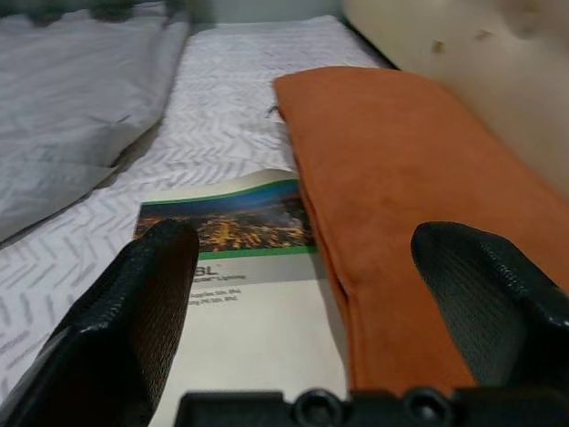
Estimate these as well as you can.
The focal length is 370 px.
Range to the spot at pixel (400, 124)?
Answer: From where the picture was taken, the spot at pixel (400, 124) is about 35.2 centimeters away.
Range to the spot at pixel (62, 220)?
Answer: From where the picture was taken, the spot at pixel (62, 220) is about 39.4 centimeters away.
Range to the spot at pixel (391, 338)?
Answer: From where the picture was taken, the spot at pixel (391, 338) is about 20.6 centimeters away.
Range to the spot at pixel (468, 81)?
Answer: From where the picture was taken, the spot at pixel (468, 81) is about 44.4 centimeters away.
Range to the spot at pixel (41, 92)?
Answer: From where the picture was taken, the spot at pixel (41, 92) is about 58.3 centimeters away.
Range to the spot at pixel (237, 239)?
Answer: From where the picture was taken, the spot at pixel (237, 239) is about 37.1 centimeters away.
